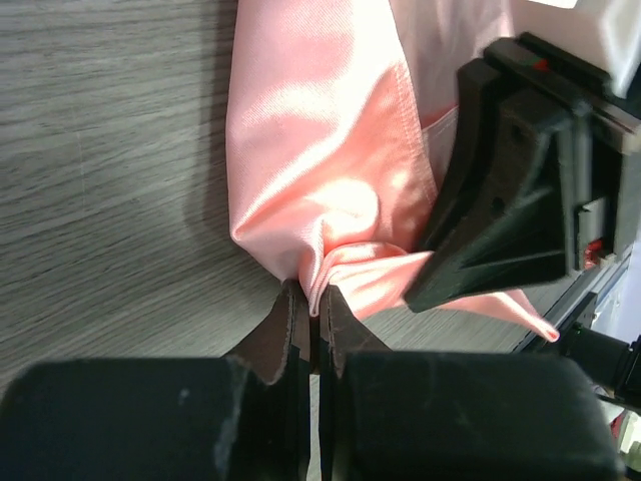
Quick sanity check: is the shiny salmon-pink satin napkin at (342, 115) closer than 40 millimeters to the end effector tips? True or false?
false
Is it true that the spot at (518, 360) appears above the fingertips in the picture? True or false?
false
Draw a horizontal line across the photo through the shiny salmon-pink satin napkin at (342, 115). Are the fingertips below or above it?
below
